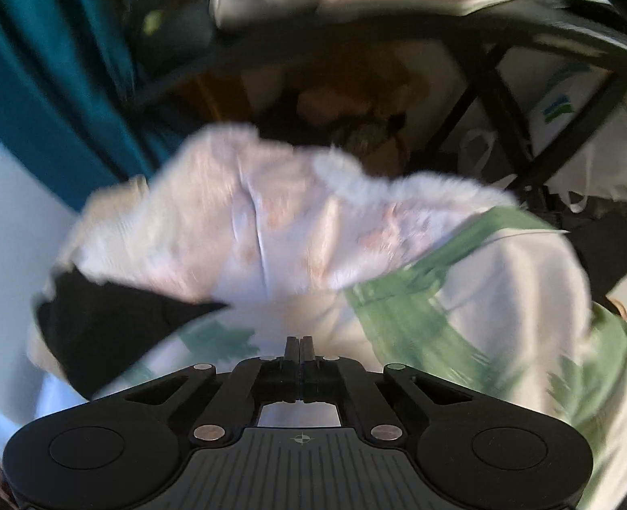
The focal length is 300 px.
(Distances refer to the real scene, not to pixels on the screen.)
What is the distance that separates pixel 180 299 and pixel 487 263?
0.27 meters

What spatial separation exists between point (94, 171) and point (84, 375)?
0.33m

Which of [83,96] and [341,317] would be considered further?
[83,96]

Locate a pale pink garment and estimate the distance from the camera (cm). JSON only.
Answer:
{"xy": [272, 234], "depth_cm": 26.5}

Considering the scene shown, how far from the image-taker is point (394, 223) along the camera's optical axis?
224 millimetres

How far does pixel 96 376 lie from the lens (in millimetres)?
240

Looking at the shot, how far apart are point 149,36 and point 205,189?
0.26 m

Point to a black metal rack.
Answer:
(506, 112)

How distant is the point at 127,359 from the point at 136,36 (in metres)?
0.45

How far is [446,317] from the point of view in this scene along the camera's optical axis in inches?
6.52

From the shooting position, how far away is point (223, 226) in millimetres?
358

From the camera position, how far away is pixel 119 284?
11.20 inches

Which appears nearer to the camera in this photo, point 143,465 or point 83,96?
point 143,465

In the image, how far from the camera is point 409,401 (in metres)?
0.07

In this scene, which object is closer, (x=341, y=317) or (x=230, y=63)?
(x=341, y=317)

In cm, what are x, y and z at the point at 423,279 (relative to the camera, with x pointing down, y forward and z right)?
(1.5, 18.7, 7.1)

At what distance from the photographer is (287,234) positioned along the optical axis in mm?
254

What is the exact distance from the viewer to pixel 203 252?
32.6 centimetres

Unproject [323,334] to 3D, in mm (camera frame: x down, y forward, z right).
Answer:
(51, 192, 7)
